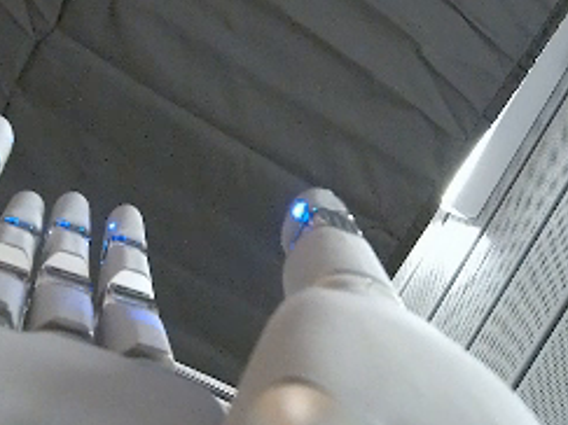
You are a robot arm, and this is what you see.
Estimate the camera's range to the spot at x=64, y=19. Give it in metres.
About 0.698 metres.
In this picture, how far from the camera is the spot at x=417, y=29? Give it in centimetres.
96.5 centimetres or so.
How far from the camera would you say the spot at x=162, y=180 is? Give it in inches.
About 32.9 inches.
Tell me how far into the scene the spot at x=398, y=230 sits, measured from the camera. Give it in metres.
About 1.069 metres from the camera.
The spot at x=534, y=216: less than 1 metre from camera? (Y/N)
N
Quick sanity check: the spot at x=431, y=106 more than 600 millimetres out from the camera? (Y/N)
Y
